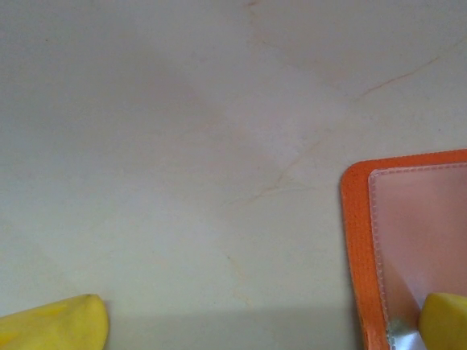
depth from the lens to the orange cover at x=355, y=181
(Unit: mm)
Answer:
roughly 96 millimeters
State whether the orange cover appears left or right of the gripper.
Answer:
right
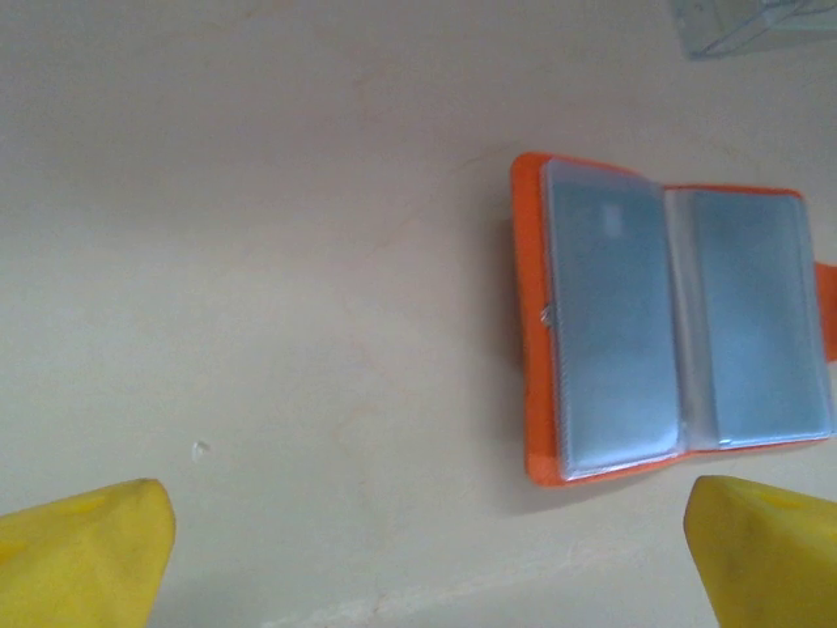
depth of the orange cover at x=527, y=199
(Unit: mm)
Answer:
roughly 157 millimeters
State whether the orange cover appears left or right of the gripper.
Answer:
right
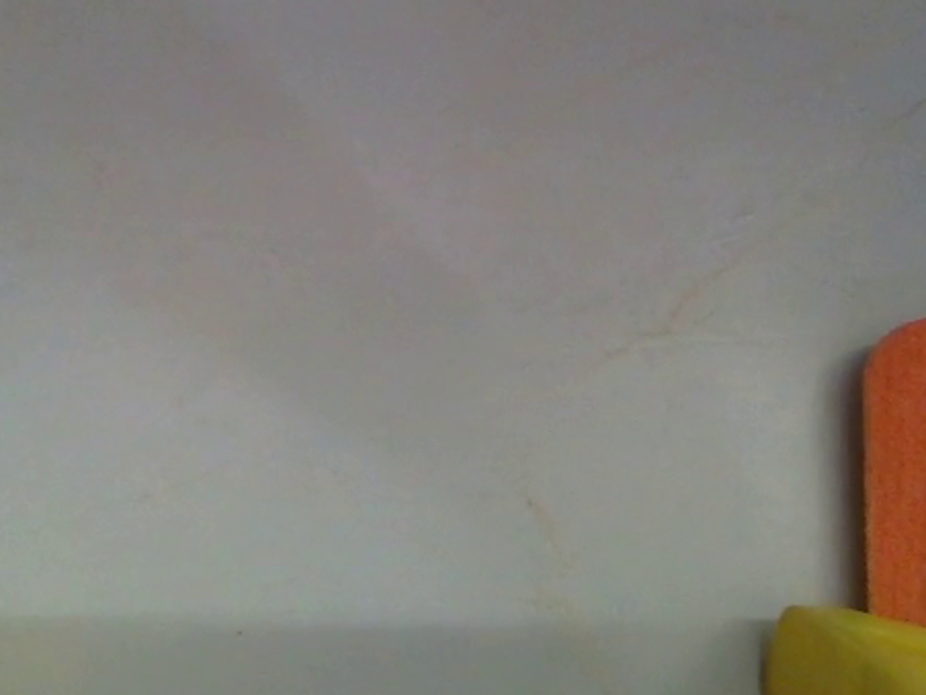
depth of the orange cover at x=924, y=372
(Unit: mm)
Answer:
roughly 90 millimeters
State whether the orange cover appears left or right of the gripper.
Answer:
right
